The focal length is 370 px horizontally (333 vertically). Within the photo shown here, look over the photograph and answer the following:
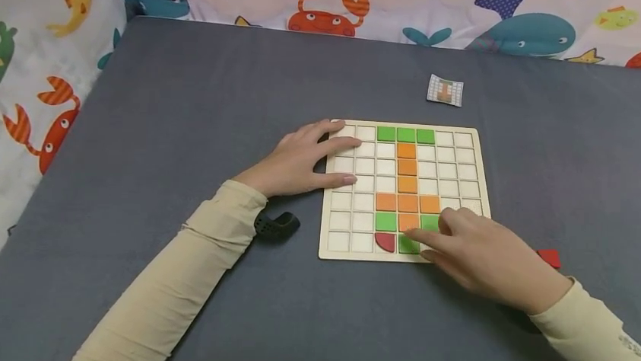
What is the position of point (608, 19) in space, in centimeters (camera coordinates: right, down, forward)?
(45.8, -28.5, 51.3)

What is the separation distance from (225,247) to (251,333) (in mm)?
111

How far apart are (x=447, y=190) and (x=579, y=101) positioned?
1.000ft

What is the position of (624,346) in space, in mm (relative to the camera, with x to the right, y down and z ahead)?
(268, 164, 303)

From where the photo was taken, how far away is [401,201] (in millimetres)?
478

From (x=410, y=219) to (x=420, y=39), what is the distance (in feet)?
1.172

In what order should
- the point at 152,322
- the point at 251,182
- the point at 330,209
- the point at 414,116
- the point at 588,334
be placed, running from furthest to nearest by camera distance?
the point at 414,116, the point at 330,209, the point at 251,182, the point at 152,322, the point at 588,334

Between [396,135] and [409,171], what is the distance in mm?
68

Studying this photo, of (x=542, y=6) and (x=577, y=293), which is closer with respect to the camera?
(x=577, y=293)

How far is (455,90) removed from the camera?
1.845 feet

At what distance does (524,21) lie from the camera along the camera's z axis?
0.535 meters

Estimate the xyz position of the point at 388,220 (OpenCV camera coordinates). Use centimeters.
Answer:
(8.6, 5.7, 46.6)

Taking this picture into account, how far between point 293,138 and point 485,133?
284 millimetres

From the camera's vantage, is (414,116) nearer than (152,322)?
No

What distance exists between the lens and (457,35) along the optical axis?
22.88 inches

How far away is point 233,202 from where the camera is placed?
16.32 inches

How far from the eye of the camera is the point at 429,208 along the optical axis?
1.552 ft

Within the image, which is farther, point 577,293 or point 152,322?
point 152,322

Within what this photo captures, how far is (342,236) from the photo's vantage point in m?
0.463

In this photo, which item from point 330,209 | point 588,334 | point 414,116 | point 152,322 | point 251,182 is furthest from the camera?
point 414,116

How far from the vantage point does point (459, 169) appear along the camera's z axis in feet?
1.633

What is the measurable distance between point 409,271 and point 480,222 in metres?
0.116

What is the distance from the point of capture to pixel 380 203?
1.566 ft
